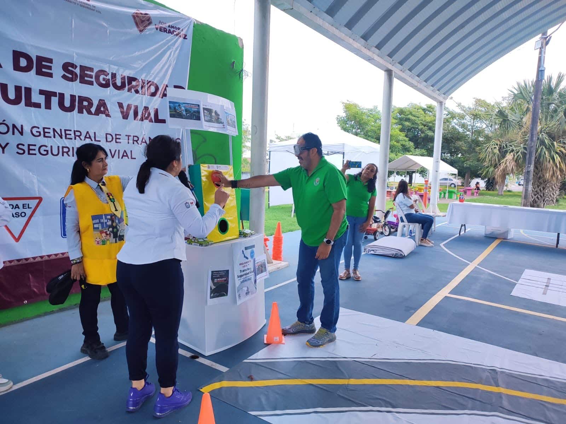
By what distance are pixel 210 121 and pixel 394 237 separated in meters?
5.36

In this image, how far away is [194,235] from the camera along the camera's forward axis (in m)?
2.11

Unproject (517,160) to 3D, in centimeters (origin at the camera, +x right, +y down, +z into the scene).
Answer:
(1035, -229, 1587)

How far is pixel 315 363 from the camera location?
3.03m

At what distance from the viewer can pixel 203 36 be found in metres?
4.91

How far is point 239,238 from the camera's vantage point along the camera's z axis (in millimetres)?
3318

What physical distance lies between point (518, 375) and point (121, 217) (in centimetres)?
351

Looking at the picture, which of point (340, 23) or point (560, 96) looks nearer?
point (340, 23)

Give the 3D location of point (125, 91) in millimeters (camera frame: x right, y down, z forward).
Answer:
(-1843, -1409, 4191)

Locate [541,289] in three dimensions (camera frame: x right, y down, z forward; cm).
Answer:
(378, 113, 525)

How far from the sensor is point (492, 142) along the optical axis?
56.7 feet

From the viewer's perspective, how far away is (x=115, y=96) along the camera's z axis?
4.11 m

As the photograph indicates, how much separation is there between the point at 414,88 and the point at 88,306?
11.1 meters

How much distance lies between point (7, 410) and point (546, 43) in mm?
15161

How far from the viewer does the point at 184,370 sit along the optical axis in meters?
2.88

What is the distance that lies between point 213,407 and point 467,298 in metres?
3.78

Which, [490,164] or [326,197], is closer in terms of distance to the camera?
[326,197]

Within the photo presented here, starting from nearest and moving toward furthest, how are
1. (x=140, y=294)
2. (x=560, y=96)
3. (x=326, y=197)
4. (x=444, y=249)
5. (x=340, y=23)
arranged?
(x=140, y=294), (x=326, y=197), (x=340, y=23), (x=444, y=249), (x=560, y=96)

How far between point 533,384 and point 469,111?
33969 millimetres

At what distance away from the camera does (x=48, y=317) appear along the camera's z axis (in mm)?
3797

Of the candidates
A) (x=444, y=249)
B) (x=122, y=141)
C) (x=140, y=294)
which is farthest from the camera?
(x=444, y=249)

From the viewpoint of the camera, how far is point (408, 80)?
10.3 m

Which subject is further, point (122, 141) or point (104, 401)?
point (122, 141)
